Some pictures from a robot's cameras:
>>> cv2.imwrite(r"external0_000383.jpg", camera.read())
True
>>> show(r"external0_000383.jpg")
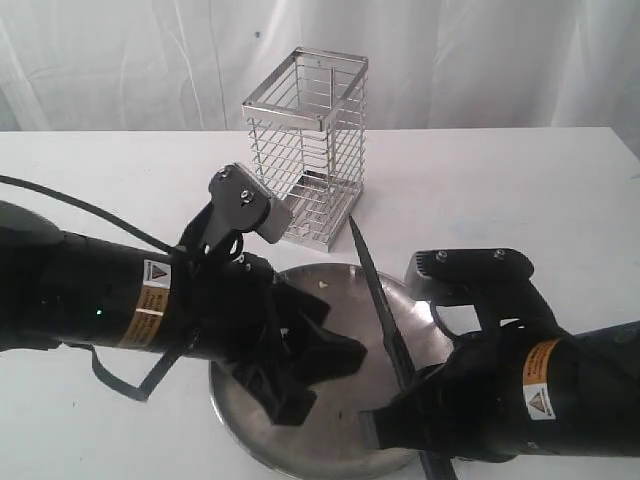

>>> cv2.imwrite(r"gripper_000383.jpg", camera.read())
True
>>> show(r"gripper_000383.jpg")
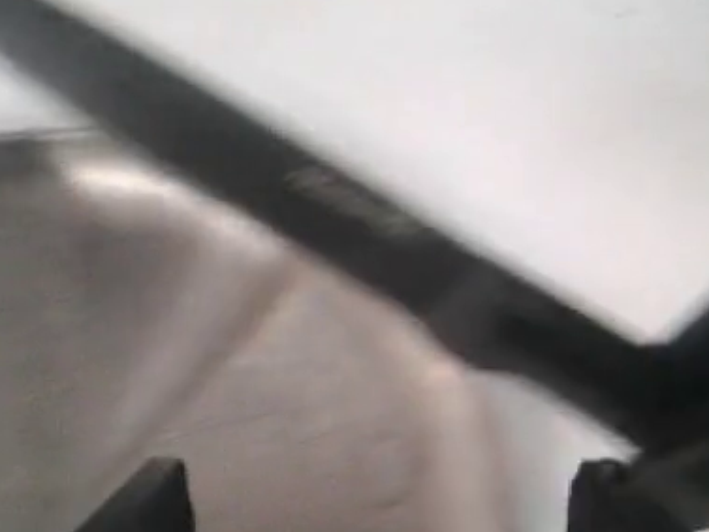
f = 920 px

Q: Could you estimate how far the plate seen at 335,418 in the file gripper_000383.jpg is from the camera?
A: I'd say 29 centimeters.
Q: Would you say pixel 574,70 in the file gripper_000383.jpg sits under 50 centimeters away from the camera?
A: Yes.
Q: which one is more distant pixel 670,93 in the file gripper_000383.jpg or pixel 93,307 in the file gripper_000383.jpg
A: Pixel 670,93 in the file gripper_000383.jpg, it's more distant.
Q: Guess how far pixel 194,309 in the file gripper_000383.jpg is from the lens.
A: Roughly 30 centimeters from the viewpoint.
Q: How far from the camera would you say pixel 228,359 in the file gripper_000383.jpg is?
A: 29 centimeters from the camera.
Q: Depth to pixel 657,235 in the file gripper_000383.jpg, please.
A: About 35 centimeters.
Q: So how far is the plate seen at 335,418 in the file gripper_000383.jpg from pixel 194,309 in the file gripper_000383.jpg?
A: Close to 6 centimeters.
